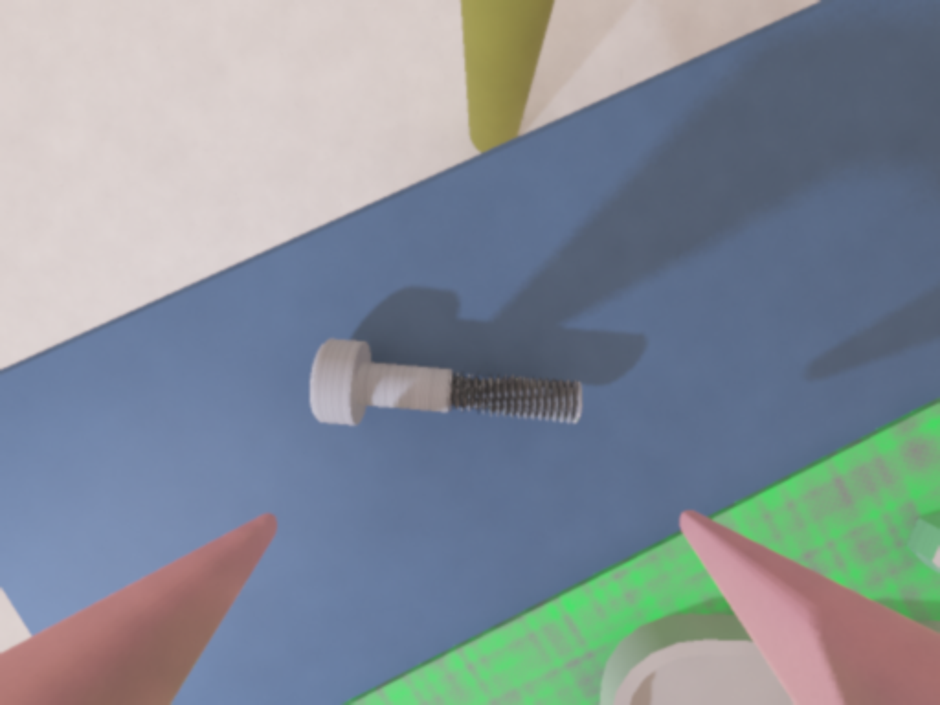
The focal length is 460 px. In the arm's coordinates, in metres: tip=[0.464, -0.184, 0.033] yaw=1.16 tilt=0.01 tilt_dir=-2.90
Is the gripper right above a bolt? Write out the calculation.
Bolt: pixel (426, 388)
Spot straight below the gripper: (477, 462)
Gap right in the image: about -0.013 m
Gap up in the image: about 0.028 m
Image right, in the arm's axes = (cos(yaw), sin(yaw)) = (cos(1.16), sin(1.16)) = (0.399, 0.917)
Image up, in the arm's axes = (-sin(yaw), cos(yaw)) = (-0.917, 0.399)
Move = gap right * image right + gap up * image up = -0.013 * (0.399, 0.917) + 0.028 * (-0.917, 0.399) = (-0.031, -0.001) m
Goal = tip + move = (0.464, -0.184) + (-0.031, -0.001) = (0.433, -0.185) m
Distance to move = sqrt((-0.031)^2 + (-0.001)^2) = 0.031 m
Lined up (within 0.02 m)? 0.031 >= 0.02, so no
